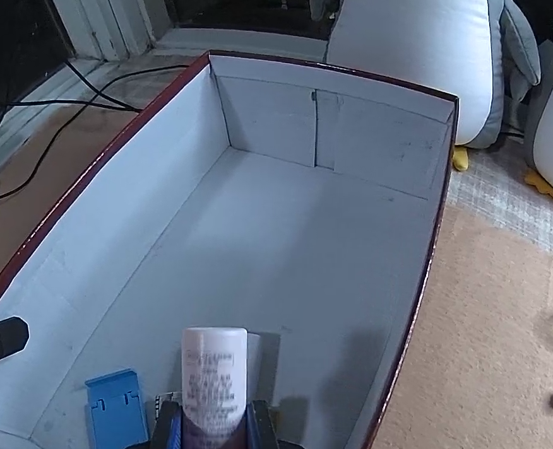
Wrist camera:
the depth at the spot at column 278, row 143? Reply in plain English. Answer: The camera is separated from the spot at column 278, row 143 by 33.6 centimeters.
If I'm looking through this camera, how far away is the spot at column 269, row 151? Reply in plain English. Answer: The distance from the camera to the spot at column 269, row 151 is 34.7 centimeters.
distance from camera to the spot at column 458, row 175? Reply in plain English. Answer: By my estimate, the spot at column 458, row 175 is 33.8 centimeters from the camera.
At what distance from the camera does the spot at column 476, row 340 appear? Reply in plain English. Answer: The camera is separated from the spot at column 476, row 340 by 23.3 centimeters.
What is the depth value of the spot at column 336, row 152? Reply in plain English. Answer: Measured from the camera, the spot at column 336, row 152 is 31.9 centimeters away.
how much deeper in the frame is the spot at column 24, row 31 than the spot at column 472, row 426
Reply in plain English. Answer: Relative to the camera, the spot at column 24, row 31 is deeper than the spot at column 472, row 426 by 22.8 centimeters.
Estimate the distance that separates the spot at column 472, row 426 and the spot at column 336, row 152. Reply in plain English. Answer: The 3D distance between the spot at column 472, row 426 and the spot at column 336, row 152 comes to 22.7 centimeters.
